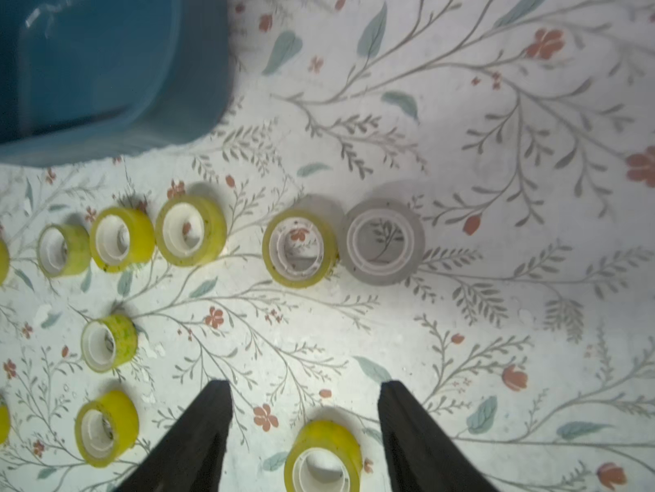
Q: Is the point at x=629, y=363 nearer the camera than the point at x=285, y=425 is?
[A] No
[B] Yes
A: B
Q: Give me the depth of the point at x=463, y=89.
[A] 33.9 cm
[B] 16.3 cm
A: B
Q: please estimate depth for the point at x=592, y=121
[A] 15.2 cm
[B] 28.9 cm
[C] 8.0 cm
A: A
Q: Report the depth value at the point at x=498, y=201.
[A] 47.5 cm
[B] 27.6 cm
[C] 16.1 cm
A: C
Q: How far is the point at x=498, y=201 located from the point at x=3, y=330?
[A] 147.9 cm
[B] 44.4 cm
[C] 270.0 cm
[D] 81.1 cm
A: B
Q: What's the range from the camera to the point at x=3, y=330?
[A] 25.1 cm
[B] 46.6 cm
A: A
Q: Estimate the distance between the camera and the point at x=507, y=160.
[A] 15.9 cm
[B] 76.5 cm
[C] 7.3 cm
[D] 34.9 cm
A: A
